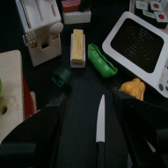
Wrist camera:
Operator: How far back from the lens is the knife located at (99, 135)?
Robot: Around 26.8 centimeters.
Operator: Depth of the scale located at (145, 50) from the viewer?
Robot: Roughly 34.6 centimeters.
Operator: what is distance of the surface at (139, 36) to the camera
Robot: Approximately 36.9 centimeters.
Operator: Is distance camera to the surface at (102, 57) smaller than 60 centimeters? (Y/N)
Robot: Y.
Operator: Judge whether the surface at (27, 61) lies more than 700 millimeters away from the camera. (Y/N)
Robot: N.
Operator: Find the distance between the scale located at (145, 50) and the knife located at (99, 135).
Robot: It comes to 20.3 centimeters.
